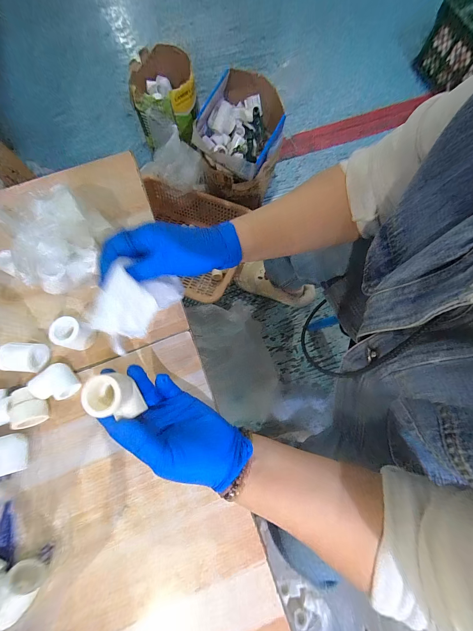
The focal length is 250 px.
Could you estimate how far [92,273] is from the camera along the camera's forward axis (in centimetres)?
33.0

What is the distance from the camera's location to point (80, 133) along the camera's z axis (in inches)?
46.41

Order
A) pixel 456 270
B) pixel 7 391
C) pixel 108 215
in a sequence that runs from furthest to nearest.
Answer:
pixel 108 215, pixel 7 391, pixel 456 270

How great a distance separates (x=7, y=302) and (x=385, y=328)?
18.69 inches

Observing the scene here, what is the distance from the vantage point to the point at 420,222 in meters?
0.190

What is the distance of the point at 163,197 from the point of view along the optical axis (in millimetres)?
882

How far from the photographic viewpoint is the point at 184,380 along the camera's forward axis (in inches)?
12.39

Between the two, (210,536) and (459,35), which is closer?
(210,536)

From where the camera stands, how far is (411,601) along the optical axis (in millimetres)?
201

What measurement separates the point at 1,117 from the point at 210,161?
113.5 centimetres

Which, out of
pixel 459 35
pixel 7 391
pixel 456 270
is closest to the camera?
pixel 456 270

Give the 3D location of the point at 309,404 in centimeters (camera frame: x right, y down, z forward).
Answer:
(22.1, 26.9, 74.8)

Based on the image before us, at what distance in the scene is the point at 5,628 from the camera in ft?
0.757

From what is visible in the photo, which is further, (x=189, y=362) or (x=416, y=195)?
(x=189, y=362)

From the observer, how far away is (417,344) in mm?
194

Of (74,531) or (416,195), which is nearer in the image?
(416,195)

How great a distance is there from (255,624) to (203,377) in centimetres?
24.8

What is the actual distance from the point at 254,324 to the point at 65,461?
598mm

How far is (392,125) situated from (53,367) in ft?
4.472

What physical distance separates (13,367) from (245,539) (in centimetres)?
33.4

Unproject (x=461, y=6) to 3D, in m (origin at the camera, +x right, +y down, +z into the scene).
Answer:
(0.812, -1.111, 0.892)

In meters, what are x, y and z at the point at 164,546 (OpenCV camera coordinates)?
(-0.078, 0.249, 0.266)

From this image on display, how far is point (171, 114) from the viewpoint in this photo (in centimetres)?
86.6
